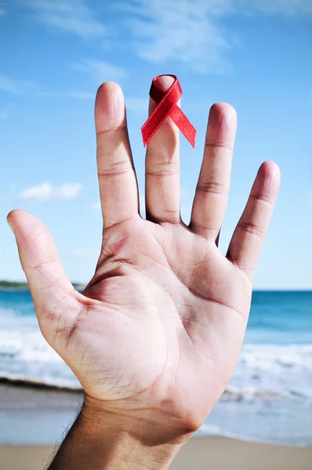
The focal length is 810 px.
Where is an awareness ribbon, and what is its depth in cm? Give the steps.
Position in the image: (167, 110)
Endpoints: (160, 75), (193, 146)
Size in pixels = √((193 − 160)² + (146 − 75)²) = 78 px
Actual size ≈ 4.3 cm
Depth = focal length × actual size / size in pixels = 810 × 4.3 / 78 = 44.7 cm
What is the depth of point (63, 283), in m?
0.420
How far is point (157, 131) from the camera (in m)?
0.447
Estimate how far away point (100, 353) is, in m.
0.414
